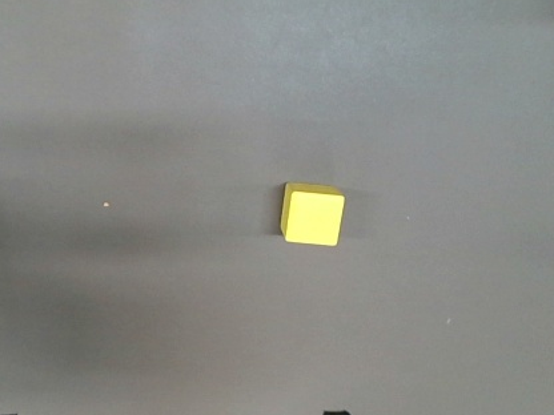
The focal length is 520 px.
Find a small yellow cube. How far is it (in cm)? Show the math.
Position in the image: (313, 206)
Edge pixels: (283, 211), (341, 217)
Size in pixels = √((341 − 283)² + (217 − 211)²) = 58 px
Physical size ≈ 5.4 cm
Depth = focal length × physical size ÷ size in pixels = 520 × 5.4 ÷ 58 = 48.4 cm
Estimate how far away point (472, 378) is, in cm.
57.6
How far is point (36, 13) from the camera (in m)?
0.483
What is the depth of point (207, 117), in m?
0.505
